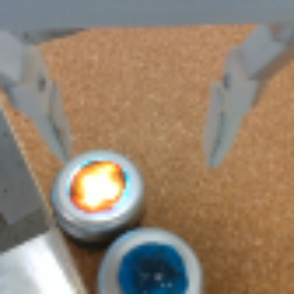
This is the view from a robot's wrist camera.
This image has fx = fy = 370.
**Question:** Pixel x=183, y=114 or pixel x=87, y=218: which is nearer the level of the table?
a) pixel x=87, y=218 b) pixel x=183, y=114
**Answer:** b) pixel x=183, y=114

